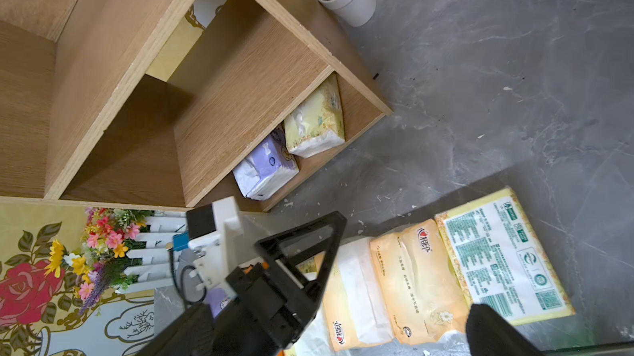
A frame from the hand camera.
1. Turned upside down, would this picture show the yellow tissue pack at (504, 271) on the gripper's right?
no
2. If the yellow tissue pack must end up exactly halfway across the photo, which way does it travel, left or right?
left
